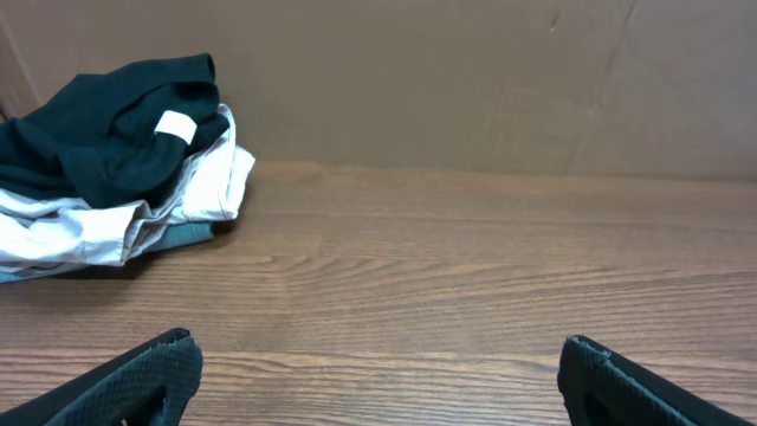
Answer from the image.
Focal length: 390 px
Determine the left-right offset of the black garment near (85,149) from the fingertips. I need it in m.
0.245 to the left
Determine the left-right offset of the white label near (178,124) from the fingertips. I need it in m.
0.193 to the left
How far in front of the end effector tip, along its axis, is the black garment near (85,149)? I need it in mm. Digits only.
238
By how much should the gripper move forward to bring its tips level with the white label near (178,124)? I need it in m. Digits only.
0.296
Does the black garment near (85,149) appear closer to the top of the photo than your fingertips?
yes
